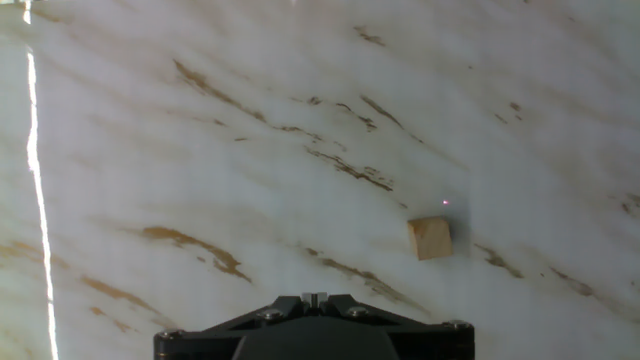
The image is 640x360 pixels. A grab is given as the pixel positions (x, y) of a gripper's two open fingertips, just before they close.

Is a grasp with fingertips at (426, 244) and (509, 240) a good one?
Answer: No

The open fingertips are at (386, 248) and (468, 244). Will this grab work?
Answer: Yes

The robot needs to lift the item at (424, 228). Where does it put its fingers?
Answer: [[398, 240], [455, 230]]

